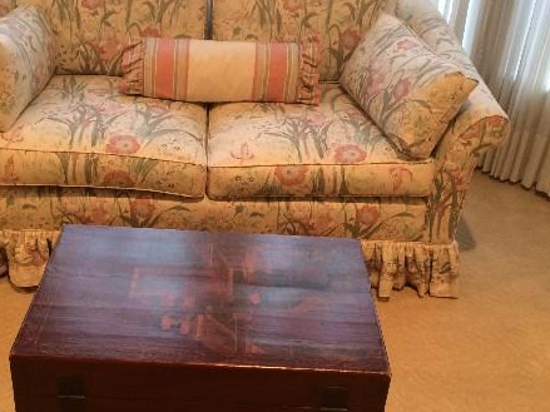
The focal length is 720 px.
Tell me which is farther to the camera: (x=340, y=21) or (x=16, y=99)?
(x=340, y=21)

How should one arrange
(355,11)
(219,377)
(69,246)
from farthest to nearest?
(355,11), (69,246), (219,377)

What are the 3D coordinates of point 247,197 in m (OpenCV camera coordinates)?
(-0.08, -0.02, 2.02)

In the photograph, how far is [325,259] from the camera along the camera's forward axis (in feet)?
4.92

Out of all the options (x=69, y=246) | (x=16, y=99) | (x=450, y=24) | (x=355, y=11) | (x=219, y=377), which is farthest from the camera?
(x=450, y=24)

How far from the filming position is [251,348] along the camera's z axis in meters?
1.22

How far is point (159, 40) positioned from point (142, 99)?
0.64 ft

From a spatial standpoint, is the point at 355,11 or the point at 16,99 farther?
the point at 355,11

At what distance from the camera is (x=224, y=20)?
7.83 ft

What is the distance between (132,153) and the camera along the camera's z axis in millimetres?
1939

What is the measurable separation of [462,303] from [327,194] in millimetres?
568

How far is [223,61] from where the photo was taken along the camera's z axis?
2.23m

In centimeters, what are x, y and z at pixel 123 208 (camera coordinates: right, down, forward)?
(-43, 1, 201)

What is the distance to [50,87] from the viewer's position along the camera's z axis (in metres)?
2.27

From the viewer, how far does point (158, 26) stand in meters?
2.36

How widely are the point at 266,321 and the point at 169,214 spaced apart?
0.80 m

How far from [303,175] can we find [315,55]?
1.76 ft

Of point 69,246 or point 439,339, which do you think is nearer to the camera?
point 69,246

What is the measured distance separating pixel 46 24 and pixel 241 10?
632 millimetres

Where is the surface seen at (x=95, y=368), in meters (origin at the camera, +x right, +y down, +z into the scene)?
(-0.30, 0.27, 1.18)

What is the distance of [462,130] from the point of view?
1986 millimetres

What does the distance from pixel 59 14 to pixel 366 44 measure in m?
1.00

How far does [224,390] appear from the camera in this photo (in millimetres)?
1204
